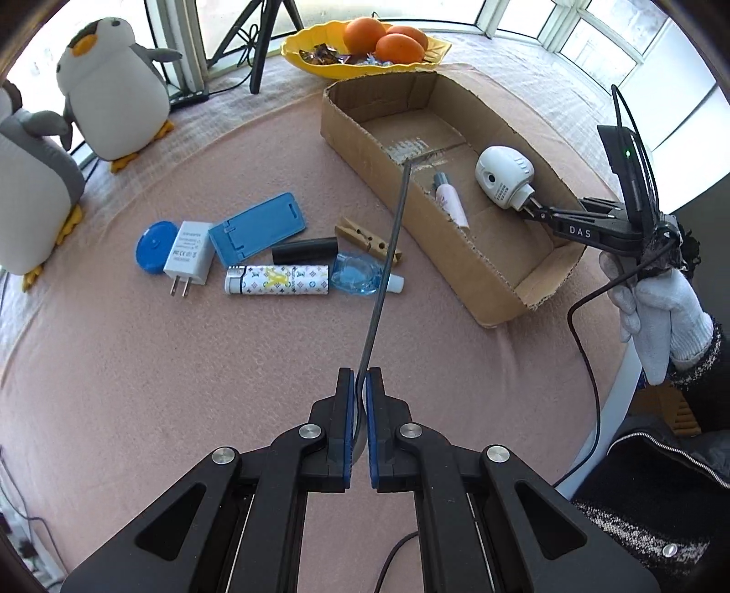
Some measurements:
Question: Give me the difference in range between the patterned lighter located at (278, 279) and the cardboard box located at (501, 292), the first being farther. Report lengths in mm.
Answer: approx. 35 mm

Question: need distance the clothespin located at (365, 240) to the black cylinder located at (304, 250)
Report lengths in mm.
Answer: approx. 50 mm

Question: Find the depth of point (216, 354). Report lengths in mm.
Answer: approx. 191 mm

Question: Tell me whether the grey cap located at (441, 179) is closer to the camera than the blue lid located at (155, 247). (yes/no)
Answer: no

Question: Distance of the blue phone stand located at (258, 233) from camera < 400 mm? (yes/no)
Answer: yes

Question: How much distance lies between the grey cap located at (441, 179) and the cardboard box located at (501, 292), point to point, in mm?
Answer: approx. 133 mm

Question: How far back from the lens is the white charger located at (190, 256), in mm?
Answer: approx. 187 mm

